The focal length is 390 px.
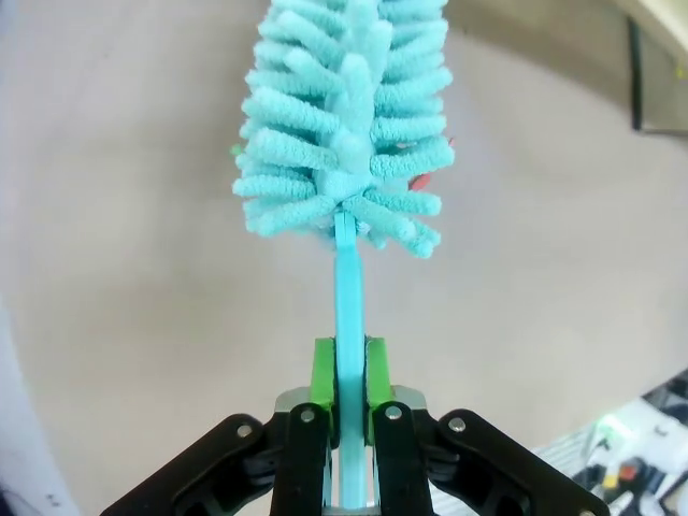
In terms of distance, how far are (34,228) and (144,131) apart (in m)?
0.101

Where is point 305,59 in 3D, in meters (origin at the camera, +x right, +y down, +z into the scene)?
(-0.012, -0.063, 0.109)

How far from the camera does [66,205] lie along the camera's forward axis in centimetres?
20.5

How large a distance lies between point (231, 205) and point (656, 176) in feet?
1.670

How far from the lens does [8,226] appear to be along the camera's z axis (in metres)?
0.191

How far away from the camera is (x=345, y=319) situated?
0.430ft

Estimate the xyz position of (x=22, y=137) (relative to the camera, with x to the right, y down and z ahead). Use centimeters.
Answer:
(-21.1, -8.3, 18.1)

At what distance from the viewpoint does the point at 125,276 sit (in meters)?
0.229

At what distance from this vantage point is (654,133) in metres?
0.369

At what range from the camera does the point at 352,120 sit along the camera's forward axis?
0.116 meters

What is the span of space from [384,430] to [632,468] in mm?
1102

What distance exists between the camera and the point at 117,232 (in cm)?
22.1

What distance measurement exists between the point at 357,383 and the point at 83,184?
20.9 centimetres

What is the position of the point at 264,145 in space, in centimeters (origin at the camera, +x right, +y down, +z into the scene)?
(-2.4, -3.6, 11.3)

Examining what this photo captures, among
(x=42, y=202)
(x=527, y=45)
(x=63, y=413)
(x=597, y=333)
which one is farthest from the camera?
(x=597, y=333)

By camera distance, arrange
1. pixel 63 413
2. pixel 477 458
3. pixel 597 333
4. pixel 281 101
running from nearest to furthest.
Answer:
pixel 477 458, pixel 281 101, pixel 63 413, pixel 597 333

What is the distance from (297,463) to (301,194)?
3.23 inches

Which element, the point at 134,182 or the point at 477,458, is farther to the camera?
the point at 134,182

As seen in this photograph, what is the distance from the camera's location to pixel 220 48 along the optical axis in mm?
212

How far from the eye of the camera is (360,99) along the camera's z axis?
11.3 centimetres

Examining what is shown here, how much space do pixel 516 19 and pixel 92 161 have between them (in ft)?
1.142

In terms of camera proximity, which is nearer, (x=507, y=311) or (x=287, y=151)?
(x=287, y=151)

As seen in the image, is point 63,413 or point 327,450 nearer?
point 327,450
